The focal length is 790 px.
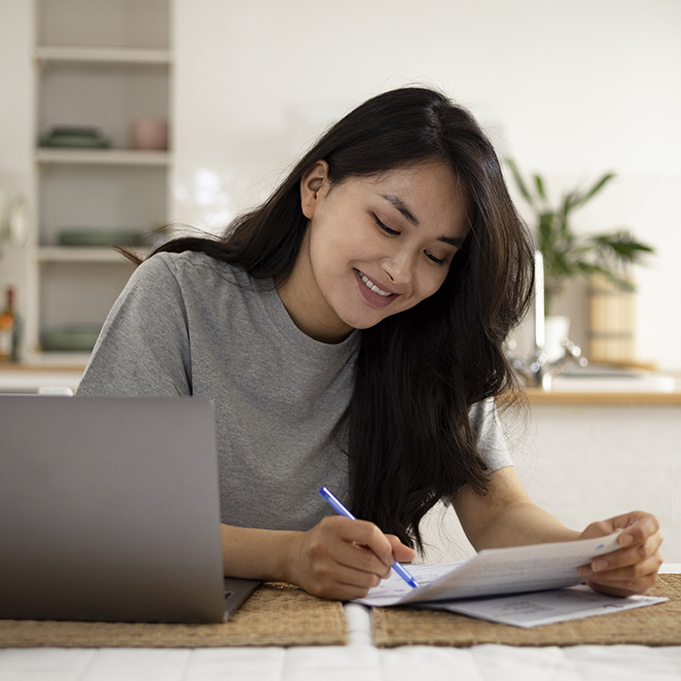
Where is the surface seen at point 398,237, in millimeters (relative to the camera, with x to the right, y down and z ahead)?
(80, -142, 1094)

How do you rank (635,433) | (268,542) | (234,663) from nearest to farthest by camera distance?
(234,663) < (268,542) < (635,433)

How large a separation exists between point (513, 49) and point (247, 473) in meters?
2.98

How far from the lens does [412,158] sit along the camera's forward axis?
109 centimetres

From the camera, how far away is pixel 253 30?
351 cm

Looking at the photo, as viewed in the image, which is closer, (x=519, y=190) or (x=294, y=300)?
(x=294, y=300)

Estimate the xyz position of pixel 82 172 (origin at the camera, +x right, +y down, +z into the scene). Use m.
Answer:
(-1.19, -0.77, 3.66)

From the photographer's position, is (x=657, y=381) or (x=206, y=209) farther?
(x=206, y=209)

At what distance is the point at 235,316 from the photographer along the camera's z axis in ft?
3.96

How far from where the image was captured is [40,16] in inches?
140

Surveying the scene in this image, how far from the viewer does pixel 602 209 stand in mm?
3594

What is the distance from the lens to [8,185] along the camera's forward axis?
11.4 ft

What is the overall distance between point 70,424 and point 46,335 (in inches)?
122

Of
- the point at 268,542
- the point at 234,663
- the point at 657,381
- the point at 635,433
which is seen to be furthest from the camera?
the point at 657,381

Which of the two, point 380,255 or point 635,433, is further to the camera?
point 635,433

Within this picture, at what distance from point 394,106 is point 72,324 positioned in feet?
9.37

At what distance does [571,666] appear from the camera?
2.04 feet

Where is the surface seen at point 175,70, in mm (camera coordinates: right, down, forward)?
(-725, -1188, 3486)

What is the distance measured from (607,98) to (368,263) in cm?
293

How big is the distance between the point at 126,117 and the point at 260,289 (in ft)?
9.08

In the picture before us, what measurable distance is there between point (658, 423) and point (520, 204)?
1744 millimetres

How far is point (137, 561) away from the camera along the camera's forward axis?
68cm

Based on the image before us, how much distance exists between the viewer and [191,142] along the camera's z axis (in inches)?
139
